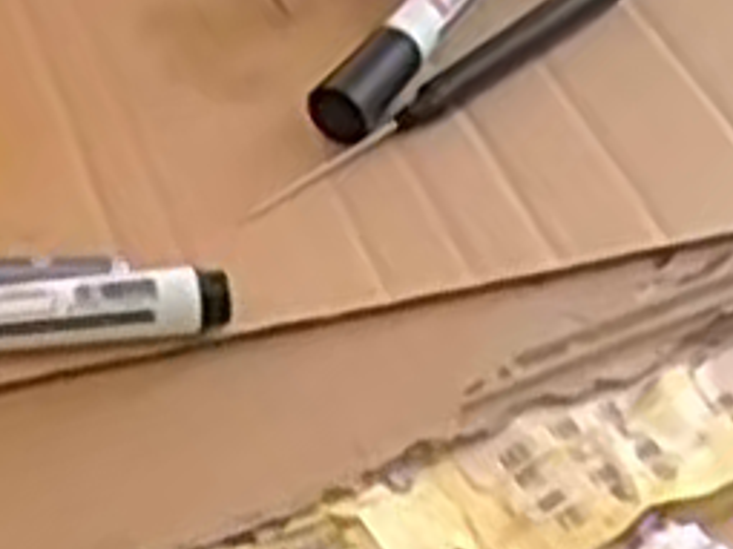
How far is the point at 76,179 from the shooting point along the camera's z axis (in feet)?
1.643

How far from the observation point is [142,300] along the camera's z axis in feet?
1.486

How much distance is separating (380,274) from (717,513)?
0.102 metres

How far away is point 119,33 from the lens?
1.792 feet

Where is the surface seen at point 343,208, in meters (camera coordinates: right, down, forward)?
(-0.006, -0.018, 0.502)

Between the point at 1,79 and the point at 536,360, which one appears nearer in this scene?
the point at 536,360

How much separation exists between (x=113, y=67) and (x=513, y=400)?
0.511ft

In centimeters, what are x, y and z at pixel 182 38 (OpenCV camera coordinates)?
(-5.3, -6.9, 54.6)

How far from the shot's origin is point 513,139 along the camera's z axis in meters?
0.528

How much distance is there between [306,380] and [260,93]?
0.102m

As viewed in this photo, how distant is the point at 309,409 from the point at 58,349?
0.063 meters

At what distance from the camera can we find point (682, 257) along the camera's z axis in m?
0.503

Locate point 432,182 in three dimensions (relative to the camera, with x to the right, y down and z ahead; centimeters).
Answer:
(1.8, -2.5, 51.3)

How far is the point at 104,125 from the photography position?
51.7cm

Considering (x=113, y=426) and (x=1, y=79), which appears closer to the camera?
(x=113, y=426)

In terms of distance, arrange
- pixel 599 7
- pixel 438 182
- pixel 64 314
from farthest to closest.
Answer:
pixel 599 7, pixel 438 182, pixel 64 314

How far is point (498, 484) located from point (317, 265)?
2.93 inches

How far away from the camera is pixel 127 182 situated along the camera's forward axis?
1.646 feet

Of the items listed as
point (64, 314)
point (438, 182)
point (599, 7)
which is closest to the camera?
point (64, 314)

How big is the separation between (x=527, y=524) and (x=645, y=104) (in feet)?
0.495

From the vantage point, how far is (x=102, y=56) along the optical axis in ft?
1.769

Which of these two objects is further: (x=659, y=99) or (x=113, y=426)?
(x=659, y=99)

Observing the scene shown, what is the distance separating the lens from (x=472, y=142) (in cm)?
52.6
